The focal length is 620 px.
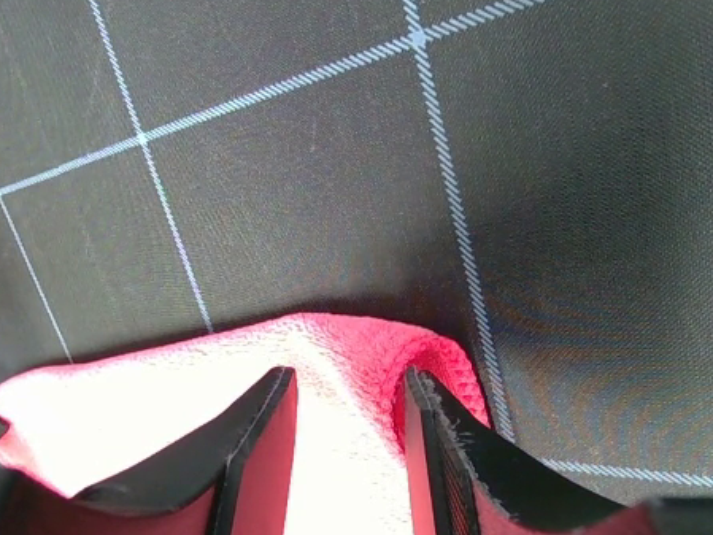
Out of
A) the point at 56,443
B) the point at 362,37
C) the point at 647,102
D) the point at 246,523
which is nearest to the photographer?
the point at 246,523

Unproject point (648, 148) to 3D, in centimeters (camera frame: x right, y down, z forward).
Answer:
(5.6, -2.3, 11.9)

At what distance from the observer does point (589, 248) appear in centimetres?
13.2

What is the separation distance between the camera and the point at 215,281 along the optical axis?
0.21m

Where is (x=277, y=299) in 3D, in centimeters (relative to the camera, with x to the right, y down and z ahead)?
(-2.5, 1.0, 19.3)

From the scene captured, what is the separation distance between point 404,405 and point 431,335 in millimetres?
19

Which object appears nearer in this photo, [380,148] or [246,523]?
[246,523]

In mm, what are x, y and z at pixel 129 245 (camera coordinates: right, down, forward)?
(-83, -8, 228)

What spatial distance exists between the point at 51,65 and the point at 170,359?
0.11 metres

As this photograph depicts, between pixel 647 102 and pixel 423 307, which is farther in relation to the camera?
pixel 423 307

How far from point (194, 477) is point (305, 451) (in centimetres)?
11.9

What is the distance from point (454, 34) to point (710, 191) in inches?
2.34

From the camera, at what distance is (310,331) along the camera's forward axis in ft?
0.57

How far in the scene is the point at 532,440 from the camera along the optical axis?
15.7 cm

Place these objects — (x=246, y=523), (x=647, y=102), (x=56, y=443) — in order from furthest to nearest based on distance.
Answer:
(x=56, y=443)
(x=647, y=102)
(x=246, y=523)

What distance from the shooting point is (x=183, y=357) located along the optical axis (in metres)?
0.22

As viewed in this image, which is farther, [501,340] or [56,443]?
[56,443]

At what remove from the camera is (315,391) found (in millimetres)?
179

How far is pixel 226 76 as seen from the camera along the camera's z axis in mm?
173

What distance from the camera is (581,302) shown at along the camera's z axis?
0.14 m

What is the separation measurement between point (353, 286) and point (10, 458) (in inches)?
10.05

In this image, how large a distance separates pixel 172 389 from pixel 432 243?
122 mm

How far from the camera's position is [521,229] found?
0.457 ft
